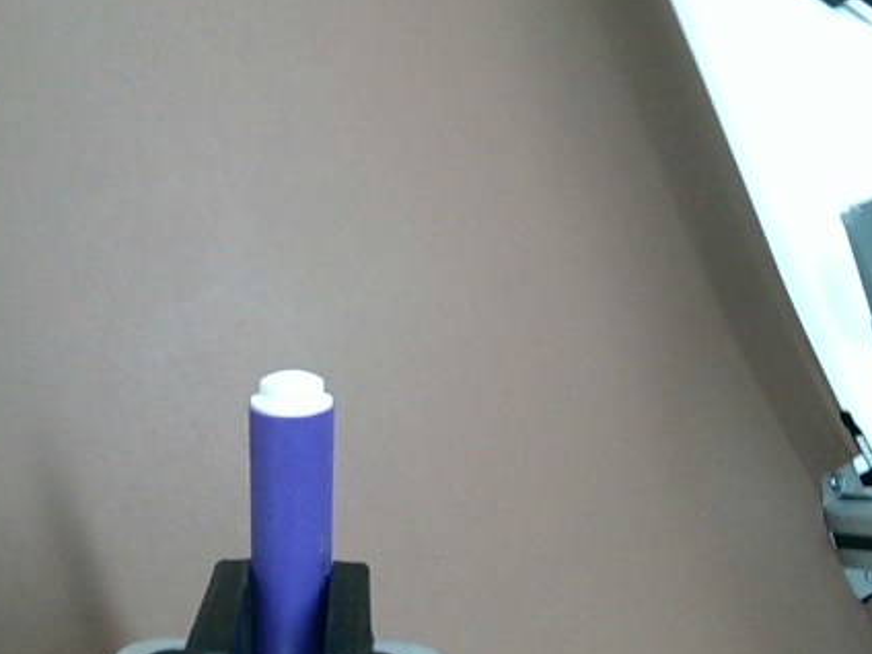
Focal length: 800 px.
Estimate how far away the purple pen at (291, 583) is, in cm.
15.1
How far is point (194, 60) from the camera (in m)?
0.42
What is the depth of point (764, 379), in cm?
48.8
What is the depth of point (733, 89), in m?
0.54
